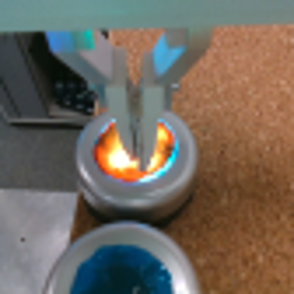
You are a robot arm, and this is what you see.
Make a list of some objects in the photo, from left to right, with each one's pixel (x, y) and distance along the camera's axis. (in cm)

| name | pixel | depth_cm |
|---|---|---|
| gray metal plate | [36, 225] | 64.2 |
| silver round container | [117, 201] | 18.2 |
| silver round container | [183, 281] | 15.6 |

